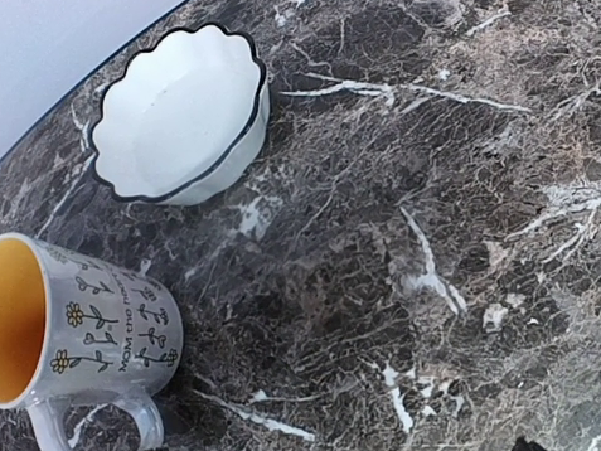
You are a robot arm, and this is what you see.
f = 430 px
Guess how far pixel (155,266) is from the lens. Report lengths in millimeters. Approximately 295 mm.
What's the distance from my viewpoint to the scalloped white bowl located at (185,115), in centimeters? 31.2 cm from the camera.
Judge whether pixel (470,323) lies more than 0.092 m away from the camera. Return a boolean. True
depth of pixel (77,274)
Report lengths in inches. I'd estimate 7.6 in.
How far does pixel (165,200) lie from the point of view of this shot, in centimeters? I'd say 25.4 cm.
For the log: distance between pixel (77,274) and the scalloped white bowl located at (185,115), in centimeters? They're about 16.1 cm apart.
